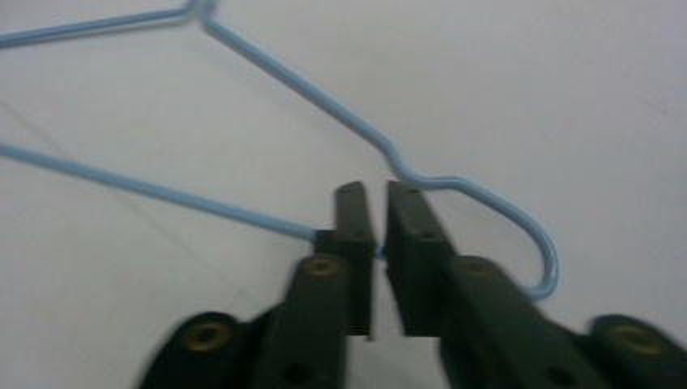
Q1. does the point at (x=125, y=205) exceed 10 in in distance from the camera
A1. No

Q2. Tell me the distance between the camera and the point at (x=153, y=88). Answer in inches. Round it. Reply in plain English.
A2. It's 7 in away.

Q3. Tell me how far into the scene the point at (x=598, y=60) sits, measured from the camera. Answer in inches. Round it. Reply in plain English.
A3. Roughly 7 in from the viewpoint.

